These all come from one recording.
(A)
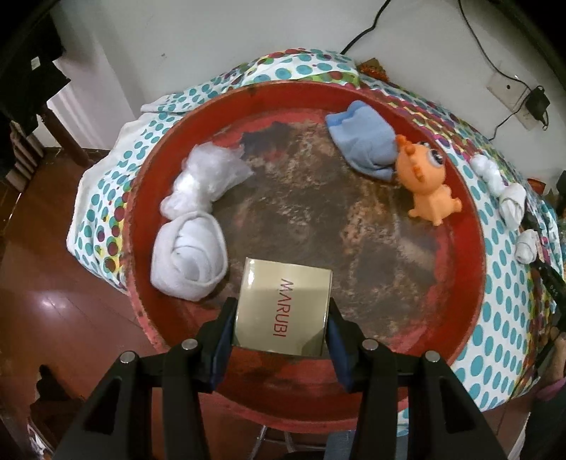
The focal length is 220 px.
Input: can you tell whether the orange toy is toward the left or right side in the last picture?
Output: Right
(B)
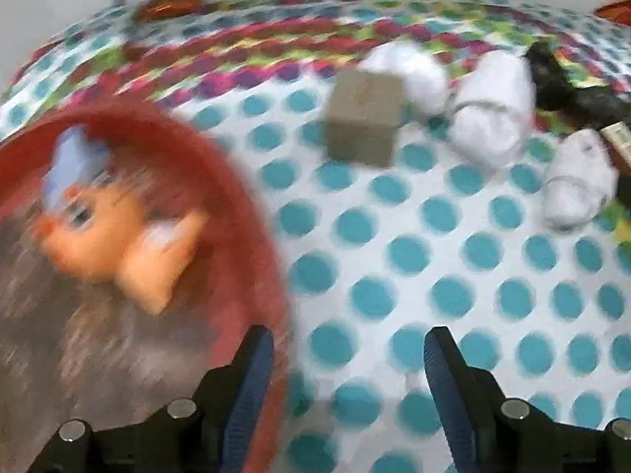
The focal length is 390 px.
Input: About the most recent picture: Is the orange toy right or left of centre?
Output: Left
